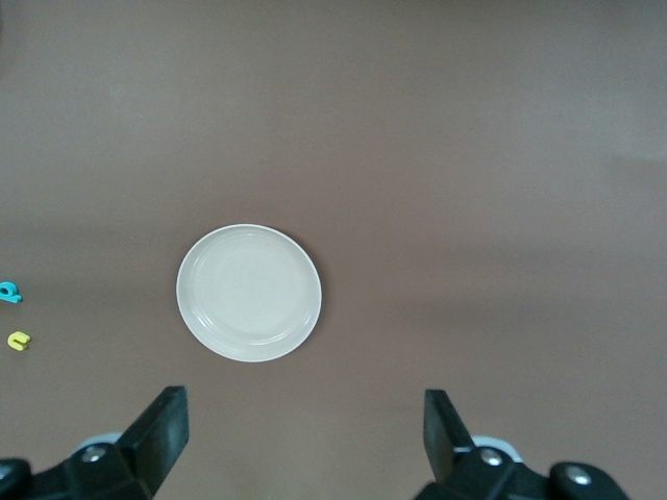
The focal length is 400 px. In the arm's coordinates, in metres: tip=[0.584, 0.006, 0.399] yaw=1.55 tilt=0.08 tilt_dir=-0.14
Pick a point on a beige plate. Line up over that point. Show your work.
Beige plate: pixel (248, 293)
Spot straight below the gripper: (328, 237)
Error right in the image ≈ -0.114 m
Error up in the image ≈ -0.078 m
Image right, in the arm's axes = (cos(yaw), sin(yaw)) = (cos(1.55), sin(1.55)) = (0.021, 1.000)
Image up, in the arm's axes = (-sin(yaw), cos(yaw)) = (-1.000, 0.021)
Move = error right × image right + error up × image up = -0.114 × (0.021, 1.000) + (-0.078) × (-1.000, 0.021) = (0.076, -0.116) m
Goal = tip + move = (0.584, 0.006) + (0.076, -0.116) = (0.660, -0.110) m
Distance to move = √(0.076² + (-0.116)²) = 0.139 m
Lined up before the move (within 0.02 m)? 0.139 ≥ 0.02, so no
